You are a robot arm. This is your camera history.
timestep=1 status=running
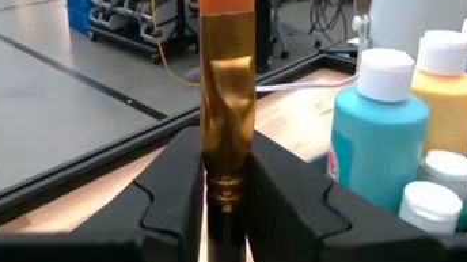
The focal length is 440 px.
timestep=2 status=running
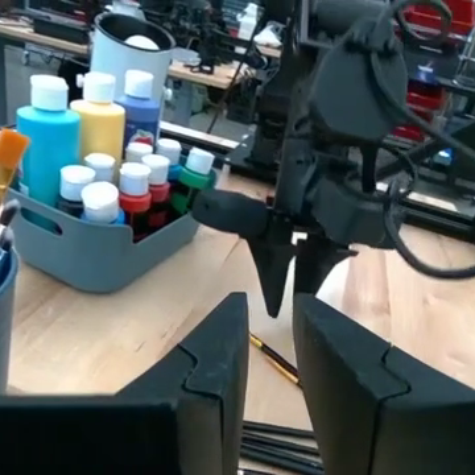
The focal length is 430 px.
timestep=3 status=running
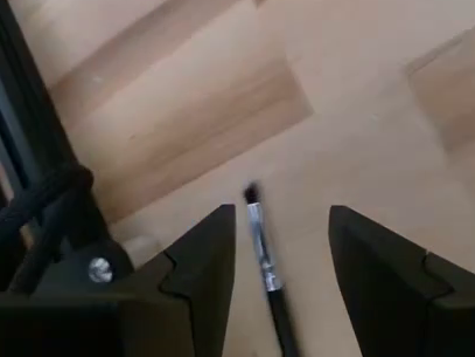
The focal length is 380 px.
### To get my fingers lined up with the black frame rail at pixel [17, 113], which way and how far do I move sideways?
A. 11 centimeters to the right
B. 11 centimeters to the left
B. 11 centimeters to the left

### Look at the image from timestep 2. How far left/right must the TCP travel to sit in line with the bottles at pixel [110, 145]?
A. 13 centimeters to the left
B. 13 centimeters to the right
A. 13 centimeters to the left

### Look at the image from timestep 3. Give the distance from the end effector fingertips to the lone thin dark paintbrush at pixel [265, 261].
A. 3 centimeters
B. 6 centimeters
A. 3 centimeters

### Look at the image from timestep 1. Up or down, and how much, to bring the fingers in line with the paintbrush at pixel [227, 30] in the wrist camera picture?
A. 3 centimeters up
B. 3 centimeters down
A. 3 centimeters up

